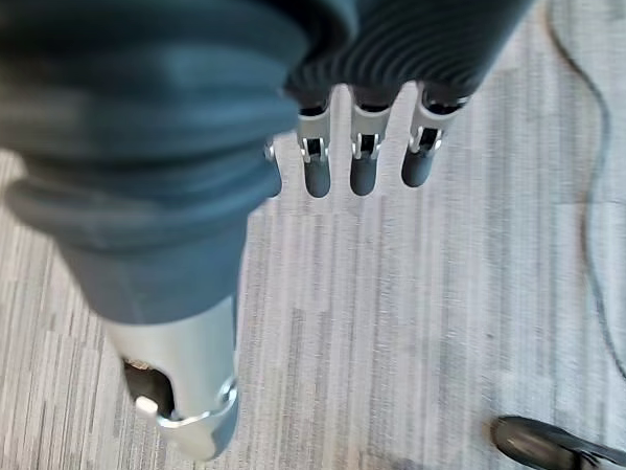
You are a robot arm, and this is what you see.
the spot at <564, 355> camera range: 499mm
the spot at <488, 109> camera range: 605mm
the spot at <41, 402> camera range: 983mm
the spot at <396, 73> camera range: 68mm
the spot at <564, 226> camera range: 530mm
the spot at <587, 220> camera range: 521mm
